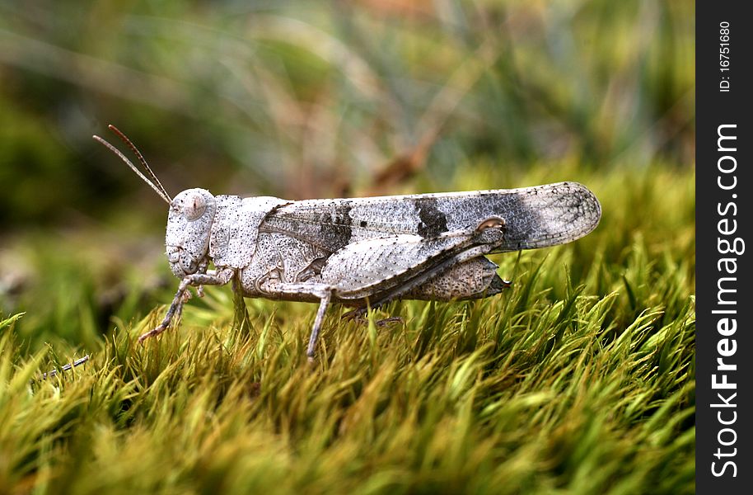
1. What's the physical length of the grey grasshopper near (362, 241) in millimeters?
25
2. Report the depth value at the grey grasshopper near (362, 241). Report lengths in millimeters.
59
